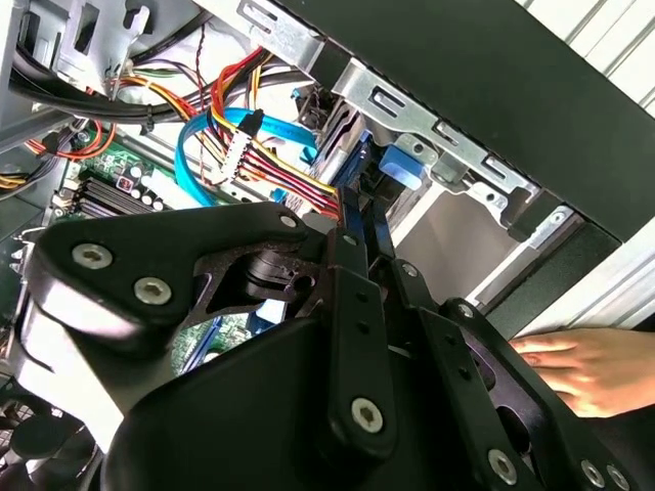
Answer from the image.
Question: Tell me if the surface at <569, 176> is farther away than the surface at <498, 26>.
Answer: yes

Question: am i right that the surface at <328, 133> is further from camera than the surface at <436, 33>
Answer: yes

Question: Depth of the surface at <95, 361> from the viewer? Answer in centimeters. Leave out the unit.
Answer: 6.7

